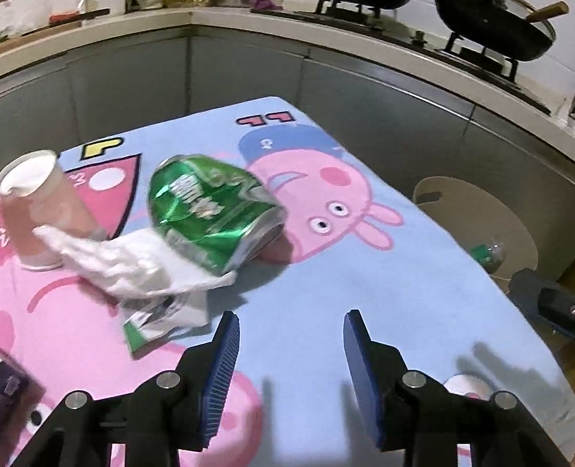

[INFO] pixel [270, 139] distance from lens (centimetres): 38.1
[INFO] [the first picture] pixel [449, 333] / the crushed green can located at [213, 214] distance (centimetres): 20.5
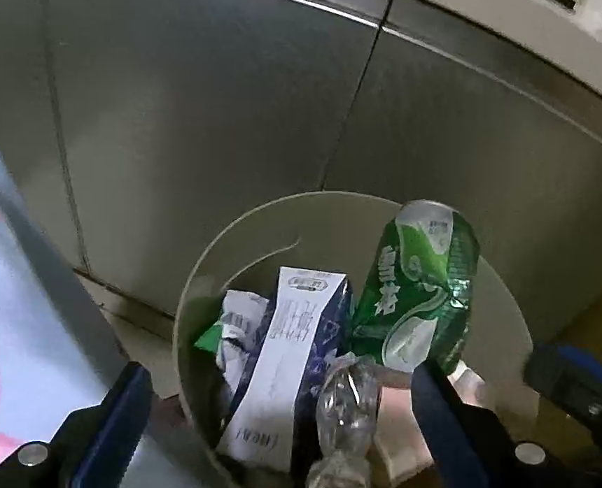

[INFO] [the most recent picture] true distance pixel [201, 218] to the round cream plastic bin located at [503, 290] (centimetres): 40.3
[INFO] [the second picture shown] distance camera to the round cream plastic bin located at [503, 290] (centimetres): 26.4
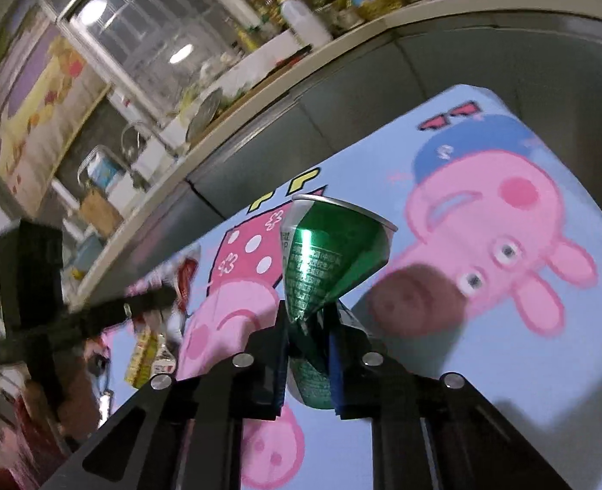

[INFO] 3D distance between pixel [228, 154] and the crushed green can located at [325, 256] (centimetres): 68.2
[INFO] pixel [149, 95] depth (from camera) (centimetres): 109.3
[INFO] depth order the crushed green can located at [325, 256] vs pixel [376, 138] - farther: pixel [376, 138]
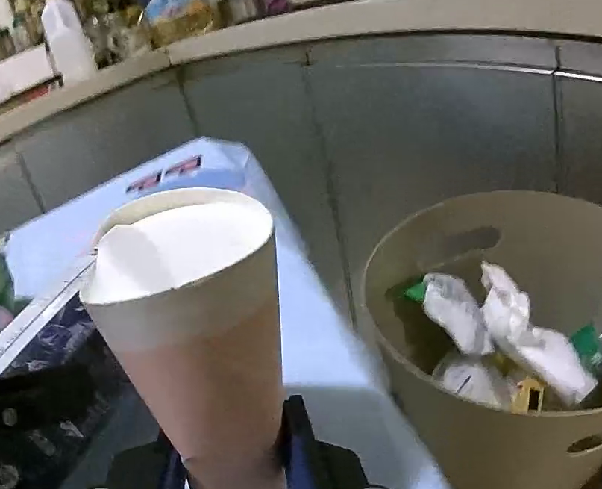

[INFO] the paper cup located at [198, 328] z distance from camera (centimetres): 7.2
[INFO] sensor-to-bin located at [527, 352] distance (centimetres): 24.4
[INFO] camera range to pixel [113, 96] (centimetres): 83.7
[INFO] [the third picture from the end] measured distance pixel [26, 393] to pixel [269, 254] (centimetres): 18.6
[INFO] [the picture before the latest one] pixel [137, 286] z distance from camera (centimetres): 68.8
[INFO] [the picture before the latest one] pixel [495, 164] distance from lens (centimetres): 17.2
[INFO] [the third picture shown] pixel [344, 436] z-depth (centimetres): 13.5
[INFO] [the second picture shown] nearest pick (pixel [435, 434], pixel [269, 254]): pixel [435, 434]
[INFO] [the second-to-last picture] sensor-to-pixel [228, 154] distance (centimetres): 69.4
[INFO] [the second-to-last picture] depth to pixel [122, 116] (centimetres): 103.4
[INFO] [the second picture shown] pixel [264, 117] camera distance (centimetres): 41.7
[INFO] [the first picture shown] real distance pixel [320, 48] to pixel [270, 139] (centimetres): 37.5
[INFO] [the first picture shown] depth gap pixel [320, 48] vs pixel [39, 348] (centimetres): 44.5
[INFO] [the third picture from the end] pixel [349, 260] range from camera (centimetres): 31.0
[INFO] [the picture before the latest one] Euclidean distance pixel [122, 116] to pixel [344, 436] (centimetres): 153.6
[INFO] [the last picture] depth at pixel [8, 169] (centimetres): 72.7
